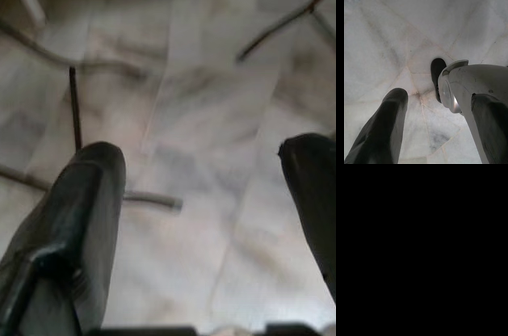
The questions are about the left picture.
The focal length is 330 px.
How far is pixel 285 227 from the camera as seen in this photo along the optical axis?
2.539 ft

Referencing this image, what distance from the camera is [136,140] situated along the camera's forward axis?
977 mm

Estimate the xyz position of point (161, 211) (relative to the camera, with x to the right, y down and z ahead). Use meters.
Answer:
(-0.017, 0.113, 0.845)

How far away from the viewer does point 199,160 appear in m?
0.906

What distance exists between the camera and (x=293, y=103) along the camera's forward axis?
95.8 cm

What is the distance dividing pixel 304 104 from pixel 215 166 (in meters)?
0.333

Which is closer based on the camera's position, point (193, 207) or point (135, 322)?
point (135, 322)

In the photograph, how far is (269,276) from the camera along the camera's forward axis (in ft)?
2.363

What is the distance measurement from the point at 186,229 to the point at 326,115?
51.0cm

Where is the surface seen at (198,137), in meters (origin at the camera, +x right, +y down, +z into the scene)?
(0.088, -0.090, 0.948)

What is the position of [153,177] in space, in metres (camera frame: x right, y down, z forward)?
(-0.038, 0.025, 0.901)

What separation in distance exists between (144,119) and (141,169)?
189 mm

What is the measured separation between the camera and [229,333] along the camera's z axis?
0.075 m

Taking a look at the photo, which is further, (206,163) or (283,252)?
(206,163)

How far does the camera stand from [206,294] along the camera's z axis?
0.722 metres

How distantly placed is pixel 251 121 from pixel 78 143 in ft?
1.714

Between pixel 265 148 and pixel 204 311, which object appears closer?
pixel 204 311

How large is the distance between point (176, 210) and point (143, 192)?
103mm

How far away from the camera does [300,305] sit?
676 mm

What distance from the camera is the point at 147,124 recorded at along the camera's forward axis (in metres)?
1.005

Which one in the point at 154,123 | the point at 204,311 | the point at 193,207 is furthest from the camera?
the point at 154,123

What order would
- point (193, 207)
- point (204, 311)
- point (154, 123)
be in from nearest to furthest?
point (204, 311)
point (193, 207)
point (154, 123)

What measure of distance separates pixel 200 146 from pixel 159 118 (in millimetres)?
175
